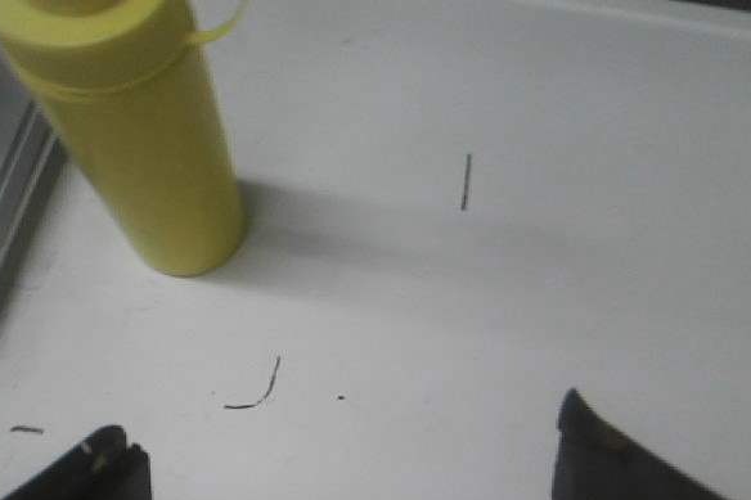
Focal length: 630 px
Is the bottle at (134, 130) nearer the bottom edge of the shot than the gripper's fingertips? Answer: no
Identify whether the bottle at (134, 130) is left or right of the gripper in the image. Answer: left
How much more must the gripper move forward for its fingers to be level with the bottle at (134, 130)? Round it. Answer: 13 cm
